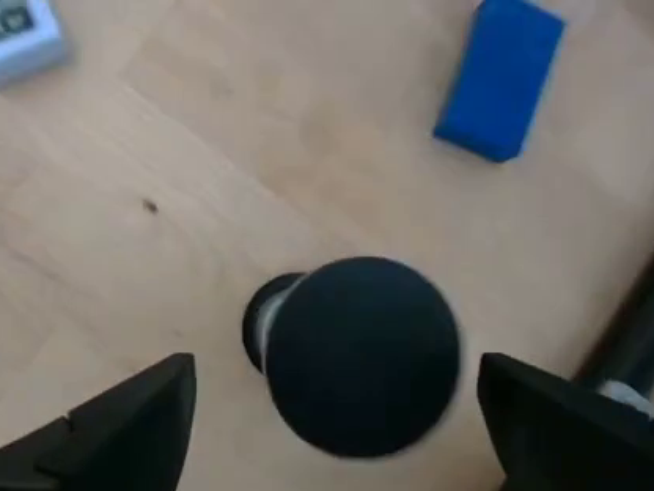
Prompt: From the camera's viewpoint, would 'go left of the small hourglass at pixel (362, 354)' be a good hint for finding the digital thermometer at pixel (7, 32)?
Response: Yes.

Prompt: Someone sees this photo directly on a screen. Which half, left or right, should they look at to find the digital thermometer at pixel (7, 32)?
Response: Left.

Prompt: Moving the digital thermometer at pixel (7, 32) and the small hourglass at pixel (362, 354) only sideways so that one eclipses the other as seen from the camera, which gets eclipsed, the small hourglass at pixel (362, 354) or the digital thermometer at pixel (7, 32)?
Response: The digital thermometer.

